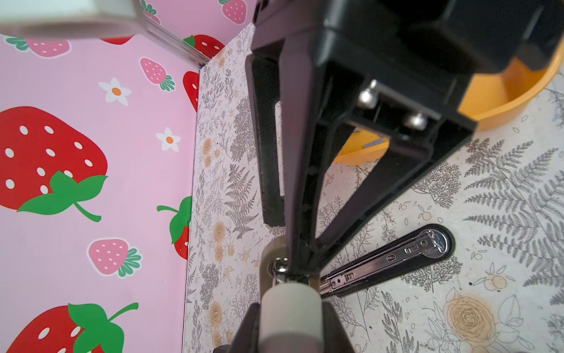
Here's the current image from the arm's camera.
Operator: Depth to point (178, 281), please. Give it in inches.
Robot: 22.8in.
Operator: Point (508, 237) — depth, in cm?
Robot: 21.7cm.
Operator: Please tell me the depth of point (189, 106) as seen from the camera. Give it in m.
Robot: 0.720m.
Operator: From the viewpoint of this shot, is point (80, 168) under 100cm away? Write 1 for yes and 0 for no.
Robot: 1
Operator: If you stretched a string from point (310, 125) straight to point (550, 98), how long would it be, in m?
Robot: 0.297m.
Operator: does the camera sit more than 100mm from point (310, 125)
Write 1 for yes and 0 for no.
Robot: 0
